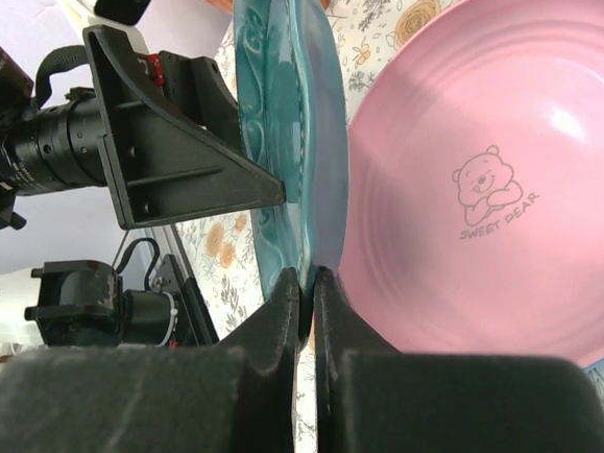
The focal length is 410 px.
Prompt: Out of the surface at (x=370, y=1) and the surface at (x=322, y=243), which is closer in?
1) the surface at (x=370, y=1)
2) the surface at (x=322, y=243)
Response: 2) the surface at (x=322, y=243)

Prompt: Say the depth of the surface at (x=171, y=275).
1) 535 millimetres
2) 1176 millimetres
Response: 1) 535 millimetres

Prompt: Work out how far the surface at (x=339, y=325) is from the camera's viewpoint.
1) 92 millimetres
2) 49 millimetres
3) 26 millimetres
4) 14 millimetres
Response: 1) 92 millimetres

